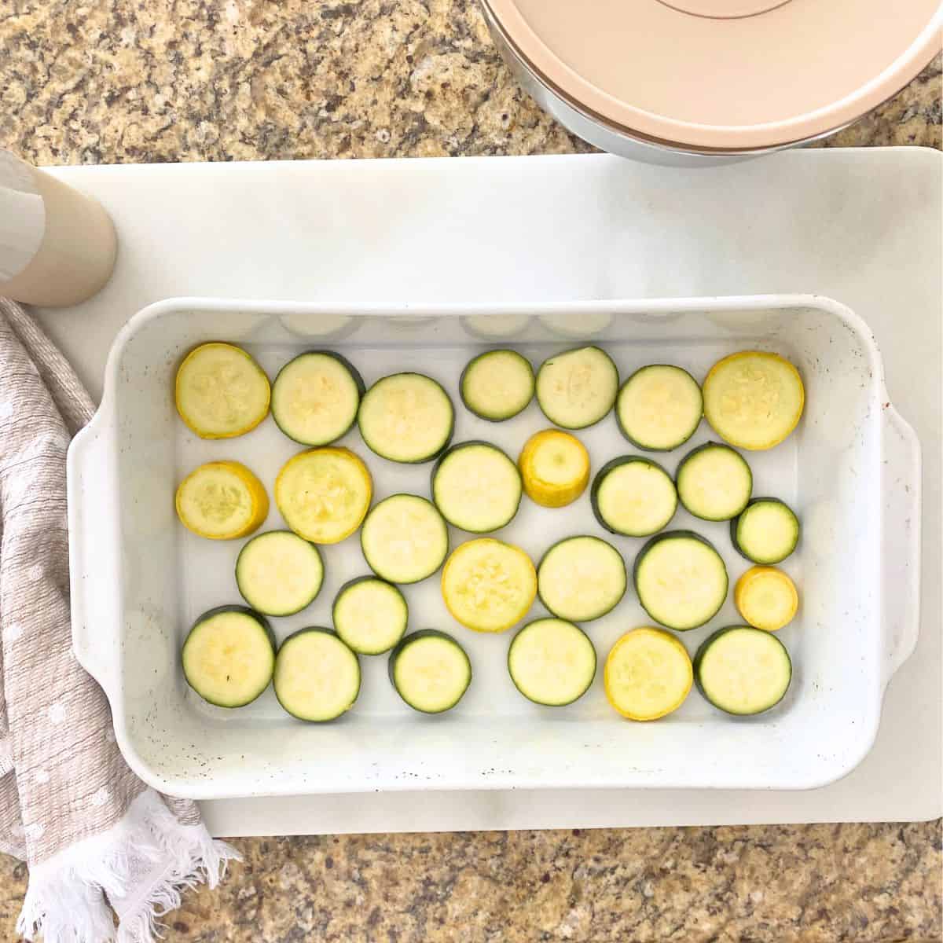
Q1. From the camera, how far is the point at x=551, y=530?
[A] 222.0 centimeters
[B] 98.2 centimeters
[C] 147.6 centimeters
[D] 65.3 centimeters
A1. D

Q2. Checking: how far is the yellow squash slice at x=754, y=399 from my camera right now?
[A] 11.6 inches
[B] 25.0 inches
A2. B

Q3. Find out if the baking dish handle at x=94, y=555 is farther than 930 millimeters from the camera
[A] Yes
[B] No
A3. B

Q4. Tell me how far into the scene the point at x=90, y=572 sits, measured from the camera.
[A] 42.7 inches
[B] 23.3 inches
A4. B

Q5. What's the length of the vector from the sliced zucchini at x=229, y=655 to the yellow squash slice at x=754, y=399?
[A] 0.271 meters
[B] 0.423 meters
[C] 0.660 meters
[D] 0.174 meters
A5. A

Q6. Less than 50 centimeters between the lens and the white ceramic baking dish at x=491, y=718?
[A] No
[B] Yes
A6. A

